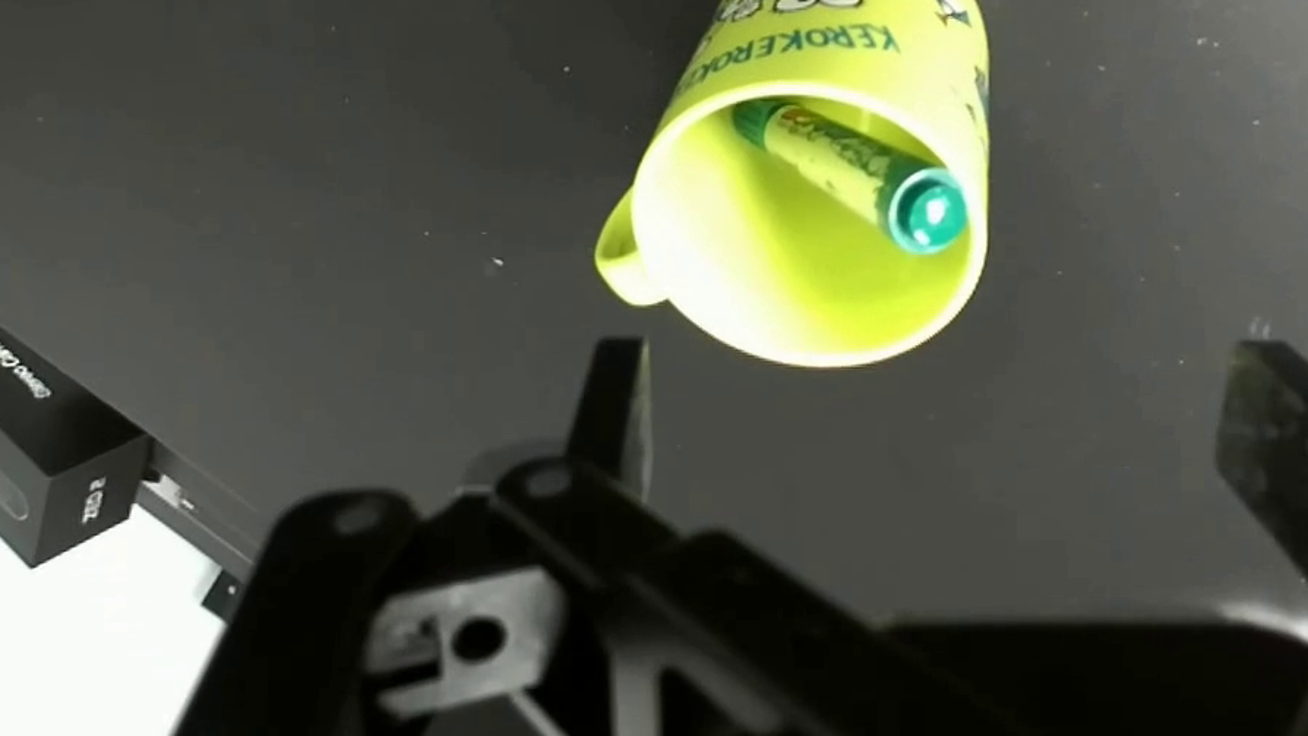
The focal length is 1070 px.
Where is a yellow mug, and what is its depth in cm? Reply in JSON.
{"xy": [822, 35], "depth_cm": 25.4}
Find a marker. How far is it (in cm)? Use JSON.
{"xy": [840, 164], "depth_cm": 26.3}
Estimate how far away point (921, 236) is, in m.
0.238
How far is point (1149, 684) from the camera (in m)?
0.089
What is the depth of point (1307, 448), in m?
0.136
